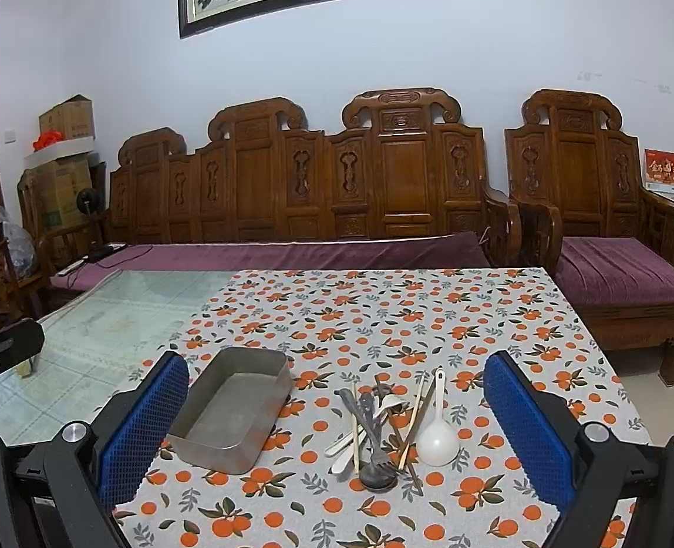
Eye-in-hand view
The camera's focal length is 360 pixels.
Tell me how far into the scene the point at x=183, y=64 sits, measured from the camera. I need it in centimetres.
Approximately 160 cm.
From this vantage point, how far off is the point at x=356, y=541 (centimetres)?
Approximately 30 cm.
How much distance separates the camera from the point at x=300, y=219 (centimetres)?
Approximately 163 cm.
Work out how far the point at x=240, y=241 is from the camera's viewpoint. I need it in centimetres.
Approximately 173 cm.
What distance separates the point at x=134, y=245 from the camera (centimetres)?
Approximately 187 cm.
